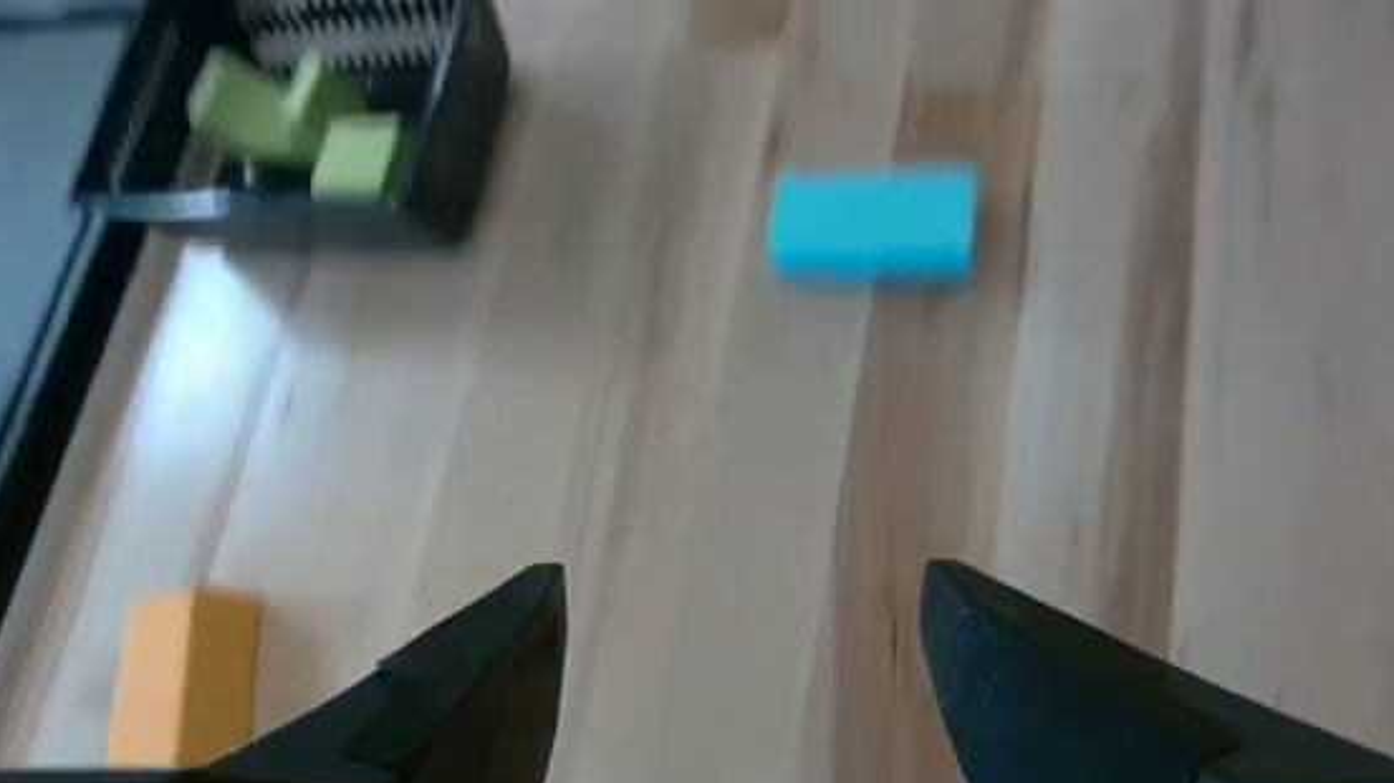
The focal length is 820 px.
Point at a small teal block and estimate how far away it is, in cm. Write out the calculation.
Position in the image: (872, 226)
Endpoints: (768, 223), (976, 223)
Span in pixels = 976 − 768 = 208 px
Actual span ≈ 6.1 cm
Depth = focal length × actual span ÷ span in pixels = 820 × 6.1 ÷ 208 = 24.0 cm
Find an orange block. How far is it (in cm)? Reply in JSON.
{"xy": [183, 698], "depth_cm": 25.6}
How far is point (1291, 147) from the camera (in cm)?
22.9
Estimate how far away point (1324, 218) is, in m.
0.222
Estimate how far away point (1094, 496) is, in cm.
22.0
